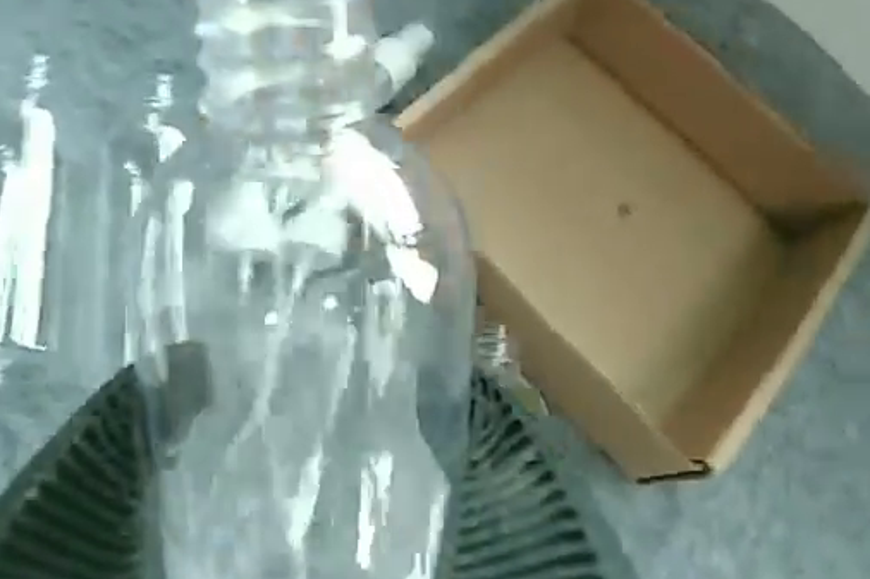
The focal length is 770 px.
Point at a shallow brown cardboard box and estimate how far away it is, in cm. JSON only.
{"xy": [669, 241], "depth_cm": 32.8}
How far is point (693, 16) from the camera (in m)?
0.395
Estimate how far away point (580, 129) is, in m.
0.342
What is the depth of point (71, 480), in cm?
9.0
